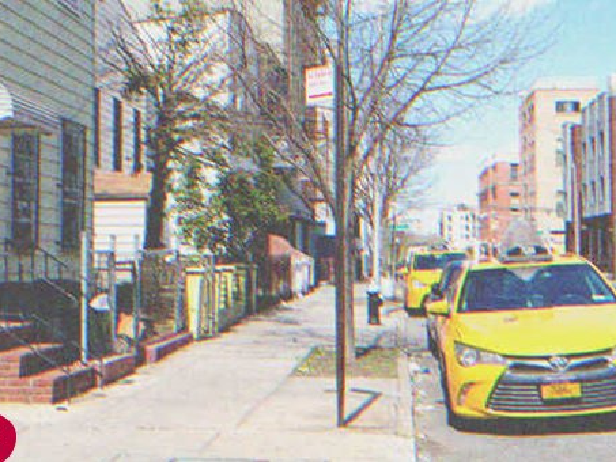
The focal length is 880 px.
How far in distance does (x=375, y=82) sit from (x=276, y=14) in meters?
3.89

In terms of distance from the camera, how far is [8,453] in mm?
5458

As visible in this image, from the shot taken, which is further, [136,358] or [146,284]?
[146,284]

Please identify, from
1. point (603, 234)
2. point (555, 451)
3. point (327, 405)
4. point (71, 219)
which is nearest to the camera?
point (555, 451)

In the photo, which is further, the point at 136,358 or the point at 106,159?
the point at 106,159

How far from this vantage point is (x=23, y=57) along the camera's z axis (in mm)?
11690

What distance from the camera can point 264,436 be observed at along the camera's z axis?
24.6 feet

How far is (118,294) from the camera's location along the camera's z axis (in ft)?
46.3

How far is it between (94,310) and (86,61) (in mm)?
5044

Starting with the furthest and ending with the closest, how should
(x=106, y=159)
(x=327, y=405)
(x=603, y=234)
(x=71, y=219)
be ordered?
(x=603, y=234) → (x=106, y=159) → (x=71, y=219) → (x=327, y=405)

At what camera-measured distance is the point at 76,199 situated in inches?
543

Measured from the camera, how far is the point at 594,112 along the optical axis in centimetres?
5430

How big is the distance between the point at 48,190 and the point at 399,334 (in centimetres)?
740

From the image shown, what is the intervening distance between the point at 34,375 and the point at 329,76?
13.9 ft

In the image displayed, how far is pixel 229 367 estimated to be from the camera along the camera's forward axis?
1176 centimetres

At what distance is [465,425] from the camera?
823 centimetres

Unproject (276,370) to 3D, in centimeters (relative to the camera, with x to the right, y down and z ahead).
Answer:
(-41, 183, 1152)

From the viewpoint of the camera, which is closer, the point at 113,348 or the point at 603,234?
the point at 113,348

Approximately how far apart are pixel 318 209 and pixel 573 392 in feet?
124

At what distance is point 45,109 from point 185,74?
856 centimetres

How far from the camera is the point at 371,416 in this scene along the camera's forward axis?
8.46 meters

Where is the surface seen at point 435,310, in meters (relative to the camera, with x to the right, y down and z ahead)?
(1.33, 0.83, 9.14)

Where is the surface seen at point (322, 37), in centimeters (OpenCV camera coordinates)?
(20, -258, 1172)
